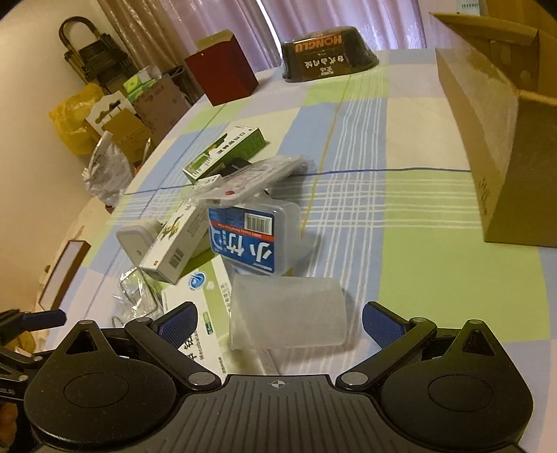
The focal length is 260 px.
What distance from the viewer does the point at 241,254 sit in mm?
213

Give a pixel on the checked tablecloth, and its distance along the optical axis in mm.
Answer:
[417, 244], 187 mm

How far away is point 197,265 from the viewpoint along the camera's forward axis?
25.1 centimetres

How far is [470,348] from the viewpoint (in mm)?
66

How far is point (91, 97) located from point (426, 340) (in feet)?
5.721

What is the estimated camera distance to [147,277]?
252 millimetres

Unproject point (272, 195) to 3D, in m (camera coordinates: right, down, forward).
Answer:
(-0.006, -0.050, 0.282)

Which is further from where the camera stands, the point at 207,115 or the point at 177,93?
the point at 177,93

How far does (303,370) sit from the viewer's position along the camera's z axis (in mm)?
164

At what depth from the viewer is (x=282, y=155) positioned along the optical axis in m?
0.321

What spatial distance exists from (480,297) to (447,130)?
211 millimetres

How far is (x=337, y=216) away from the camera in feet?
0.766

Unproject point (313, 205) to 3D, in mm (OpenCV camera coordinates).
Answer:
(35, -35, 253)

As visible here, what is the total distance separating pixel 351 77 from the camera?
1.327 feet

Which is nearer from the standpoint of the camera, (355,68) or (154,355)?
(154,355)

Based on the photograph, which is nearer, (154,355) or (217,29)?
(154,355)

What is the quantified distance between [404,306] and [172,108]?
1410 mm

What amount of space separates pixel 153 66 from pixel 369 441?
64.40 inches
